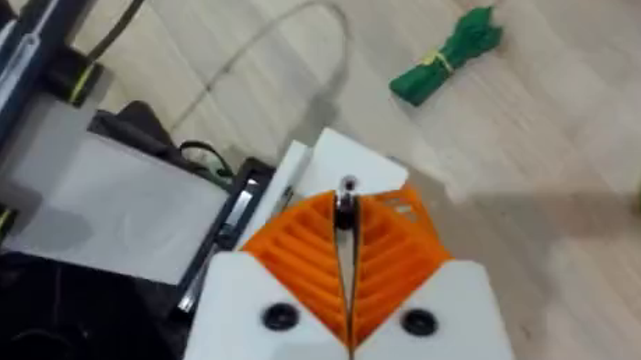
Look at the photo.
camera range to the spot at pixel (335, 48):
18.2 in
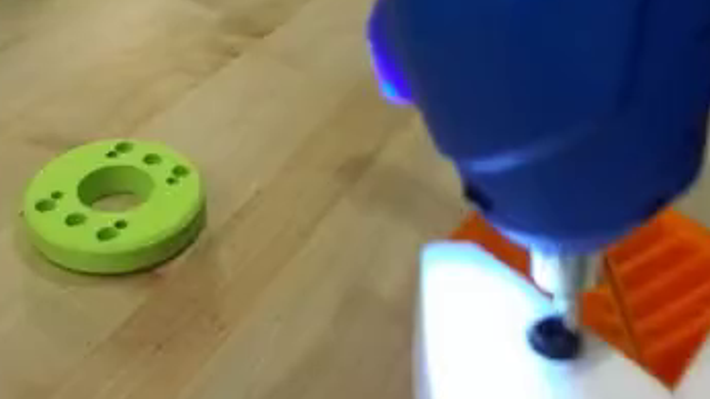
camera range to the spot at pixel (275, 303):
14.6 in
